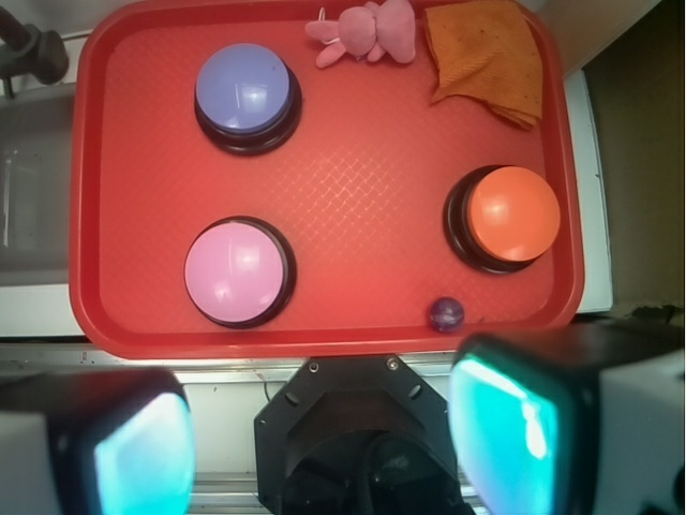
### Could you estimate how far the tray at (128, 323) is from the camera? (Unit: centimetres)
27.2 centimetres

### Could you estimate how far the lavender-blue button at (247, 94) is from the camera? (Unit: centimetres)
24.9 centimetres

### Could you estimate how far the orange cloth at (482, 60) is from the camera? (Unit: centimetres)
25.9 centimetres

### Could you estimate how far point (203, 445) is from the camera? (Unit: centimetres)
27.2 centimetres

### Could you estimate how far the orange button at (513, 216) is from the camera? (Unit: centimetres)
24.6 centimetres

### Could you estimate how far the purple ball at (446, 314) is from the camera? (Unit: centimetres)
25.4 centimetres

